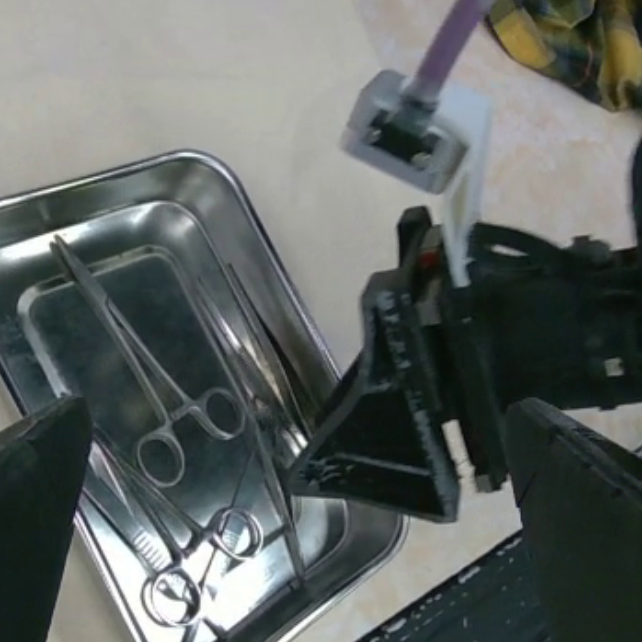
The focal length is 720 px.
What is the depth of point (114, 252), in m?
0.391
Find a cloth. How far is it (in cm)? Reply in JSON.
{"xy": [589, 15], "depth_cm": 69.0}
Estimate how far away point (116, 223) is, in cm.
39.6
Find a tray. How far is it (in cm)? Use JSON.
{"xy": [164, 230], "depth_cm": 41.1}
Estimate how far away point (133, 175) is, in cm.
37.5
